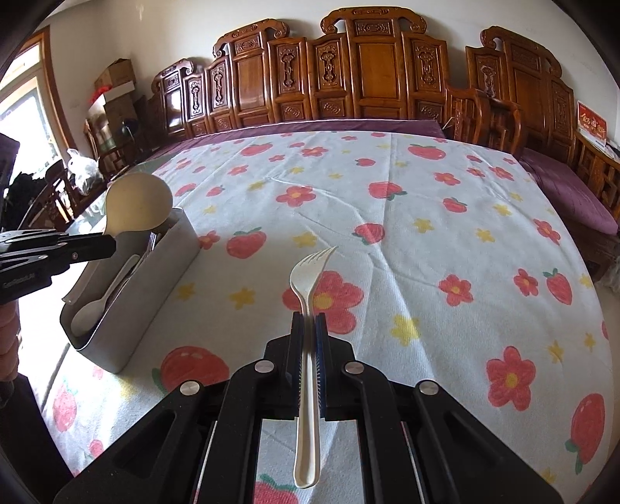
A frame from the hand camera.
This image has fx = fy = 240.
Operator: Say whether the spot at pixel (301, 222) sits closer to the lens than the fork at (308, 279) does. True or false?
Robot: false
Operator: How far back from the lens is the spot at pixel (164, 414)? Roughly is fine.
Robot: 2 in
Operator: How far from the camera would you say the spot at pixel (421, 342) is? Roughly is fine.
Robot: 6 in
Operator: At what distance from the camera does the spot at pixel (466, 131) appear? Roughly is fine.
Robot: 22 in
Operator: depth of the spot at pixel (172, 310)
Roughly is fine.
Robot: 9 in
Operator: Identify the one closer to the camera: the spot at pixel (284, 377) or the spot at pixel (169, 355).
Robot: the spot at pixel (284, 377)
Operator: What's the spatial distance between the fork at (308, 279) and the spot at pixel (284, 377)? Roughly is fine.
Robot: 3 in
